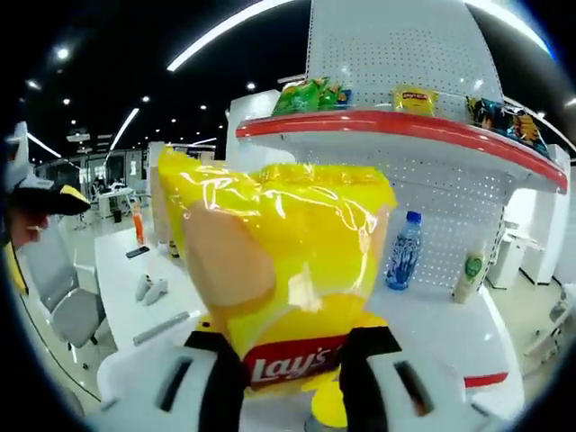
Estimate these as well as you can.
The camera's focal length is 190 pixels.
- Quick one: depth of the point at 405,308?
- ~362 mm
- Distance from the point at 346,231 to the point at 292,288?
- ~26 mm
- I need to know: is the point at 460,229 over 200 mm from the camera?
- Yes
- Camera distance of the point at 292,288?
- ~57 mm
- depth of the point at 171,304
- ~511 mm
